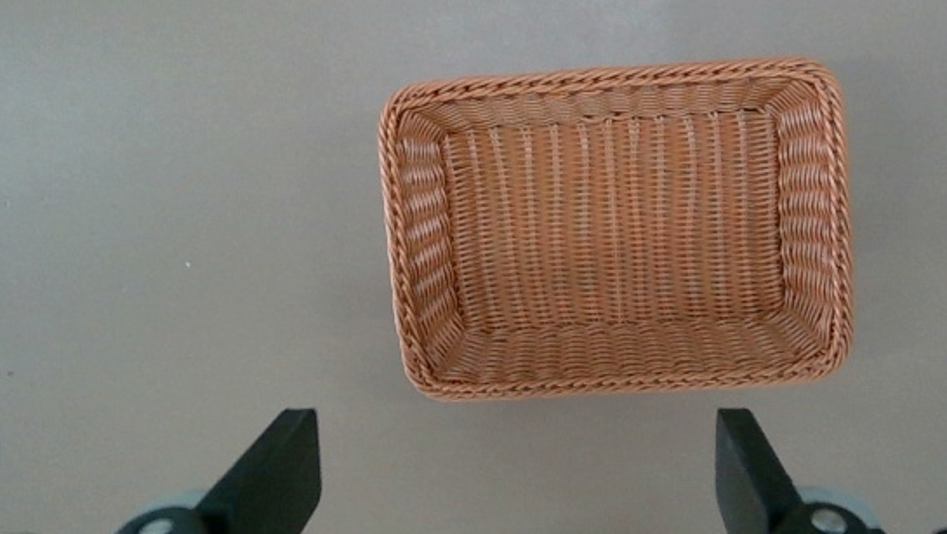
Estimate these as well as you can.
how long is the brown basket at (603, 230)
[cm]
Best guess, 33.4 centimeters.

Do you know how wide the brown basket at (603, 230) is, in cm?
23.6 centimeters, roughly.

